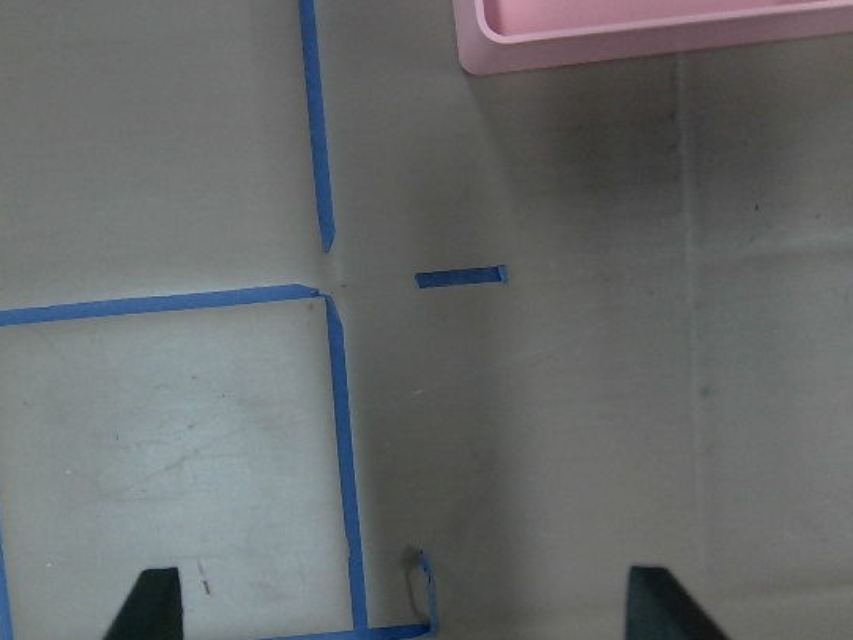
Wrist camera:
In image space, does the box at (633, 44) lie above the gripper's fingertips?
Yes.
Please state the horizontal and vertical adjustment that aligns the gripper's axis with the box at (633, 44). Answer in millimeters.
149 millimeters to the right; 185 millimeters up.
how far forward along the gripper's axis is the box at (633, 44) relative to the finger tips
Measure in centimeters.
Approx. 27.8 centimeters.
